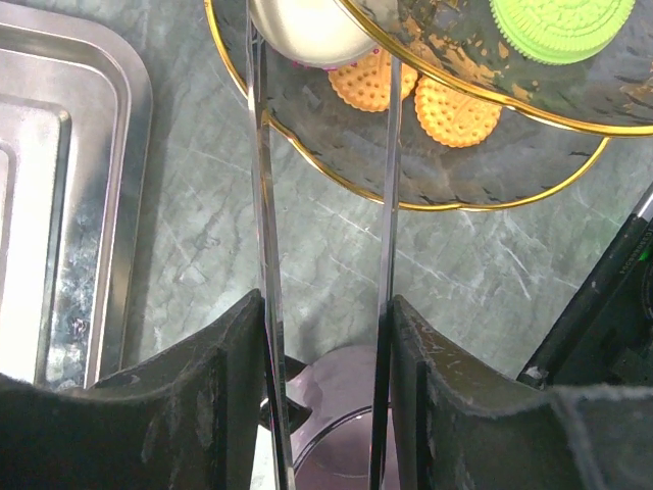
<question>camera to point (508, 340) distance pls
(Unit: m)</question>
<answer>Approximately 0.26m.</answer>
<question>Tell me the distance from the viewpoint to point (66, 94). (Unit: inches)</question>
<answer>Approximately 9in.</answer>
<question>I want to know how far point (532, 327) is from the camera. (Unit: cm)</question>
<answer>Approximately 26cm.</answer>
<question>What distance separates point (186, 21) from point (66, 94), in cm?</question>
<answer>Approximately 7cm.</answer>
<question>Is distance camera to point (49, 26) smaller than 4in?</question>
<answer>No.</answer>
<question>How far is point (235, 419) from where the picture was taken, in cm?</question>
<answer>Approximately 9cm.</answer>
